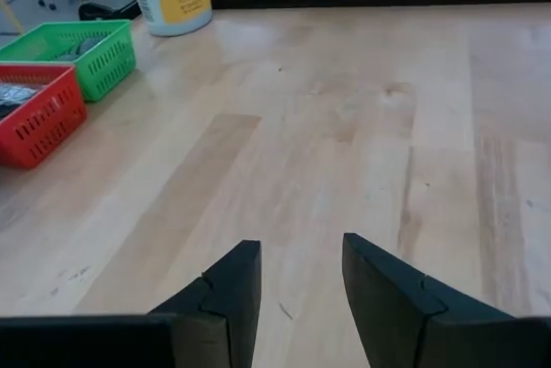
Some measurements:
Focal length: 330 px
- how far till the fingertips are even with the red latticed plastic basket seen at (27, 127)
Give it in millimeters. Tell me briefly.
- I'd say 208 mm.
- lateral/vertical alignment correction for the red latticed plastic basket seen at (27, 127)
Give it in millimeters. Tell me briefly.
- 236 mm left and 5 mm up in the tool frame.
